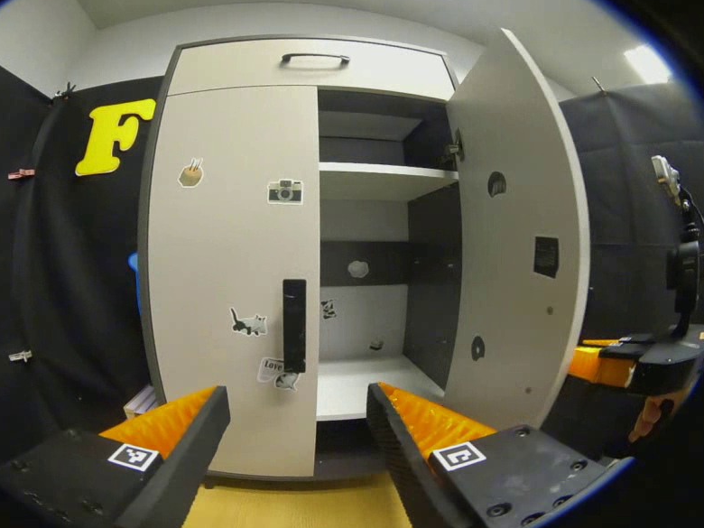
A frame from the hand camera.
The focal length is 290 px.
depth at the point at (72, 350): 58.2 centimetres
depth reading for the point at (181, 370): 36.5 centimetres
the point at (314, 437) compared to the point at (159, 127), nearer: the point at (159, 127)
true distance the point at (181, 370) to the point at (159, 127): 44.5 centimetres
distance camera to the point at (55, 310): 55.3 centimetres
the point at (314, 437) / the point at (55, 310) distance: 91.9 centimetres
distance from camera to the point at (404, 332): 76.6 centimetres
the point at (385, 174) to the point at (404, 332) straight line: 49.8 centimetres
